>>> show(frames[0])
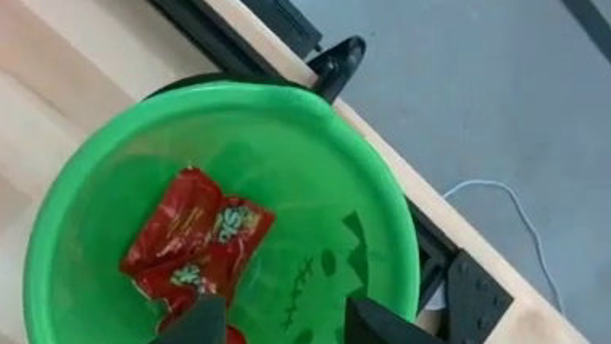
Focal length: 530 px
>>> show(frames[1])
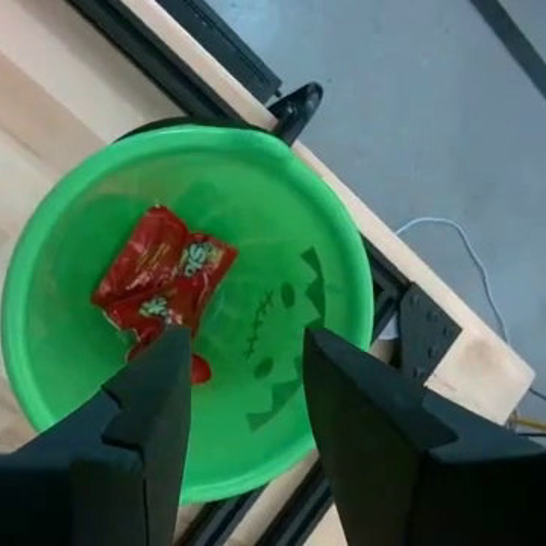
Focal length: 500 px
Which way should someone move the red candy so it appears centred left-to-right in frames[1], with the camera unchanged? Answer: Right.
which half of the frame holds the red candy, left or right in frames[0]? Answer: Left.
